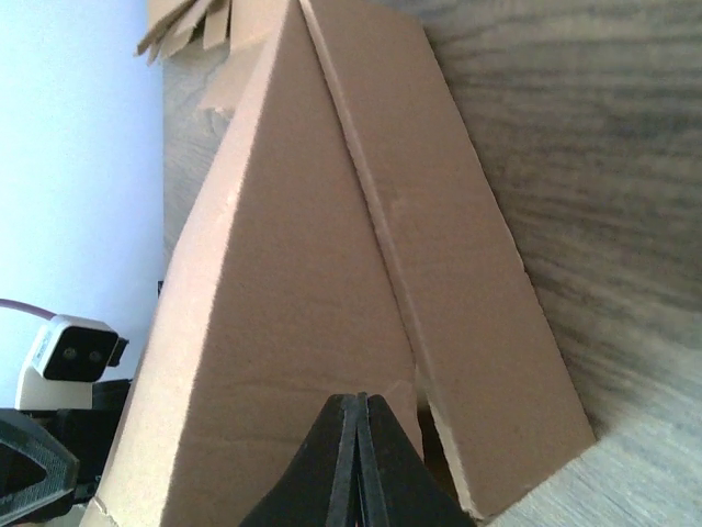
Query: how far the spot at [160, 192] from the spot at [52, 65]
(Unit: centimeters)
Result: 21.9 centimeters.
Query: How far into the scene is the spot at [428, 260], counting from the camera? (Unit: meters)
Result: 0.145 meters.
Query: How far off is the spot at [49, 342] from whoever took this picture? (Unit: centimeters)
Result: 30.1 centimeters.
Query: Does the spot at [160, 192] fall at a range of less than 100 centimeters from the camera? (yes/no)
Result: Yes.
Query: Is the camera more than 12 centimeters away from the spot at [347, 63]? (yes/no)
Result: Yes.
